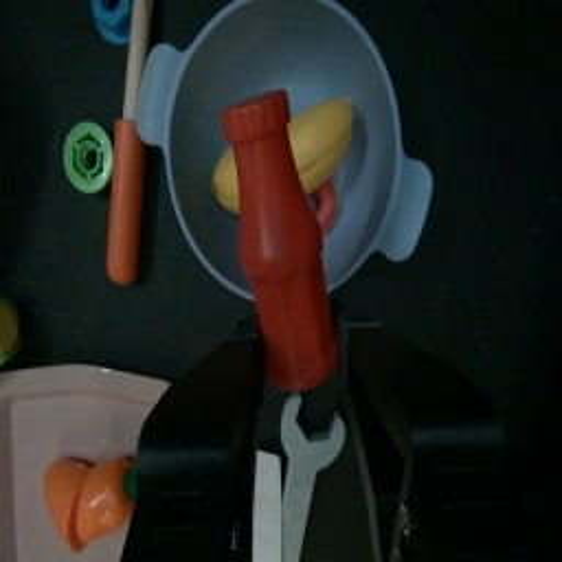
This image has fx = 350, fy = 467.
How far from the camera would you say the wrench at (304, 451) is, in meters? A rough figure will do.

~0.23 meters.

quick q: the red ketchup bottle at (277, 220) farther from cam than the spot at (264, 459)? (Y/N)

N.

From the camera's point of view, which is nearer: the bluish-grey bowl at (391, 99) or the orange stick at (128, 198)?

The bluish-grey bowl.

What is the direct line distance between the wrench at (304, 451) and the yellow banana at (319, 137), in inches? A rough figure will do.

~6 inches.

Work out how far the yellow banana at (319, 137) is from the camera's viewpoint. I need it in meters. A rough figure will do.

~0.18 meters.

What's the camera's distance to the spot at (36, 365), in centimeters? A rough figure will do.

~25 centimeters.

